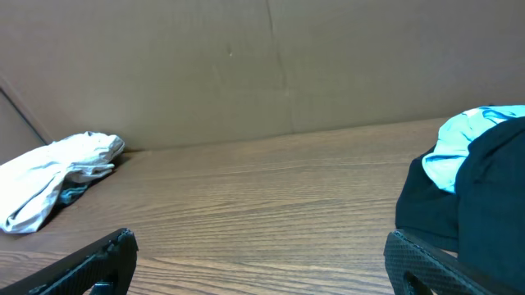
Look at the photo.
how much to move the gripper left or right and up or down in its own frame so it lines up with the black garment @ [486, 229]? right: 227 millimetres / down: 115 millimetres
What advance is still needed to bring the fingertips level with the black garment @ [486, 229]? 137 millimetres
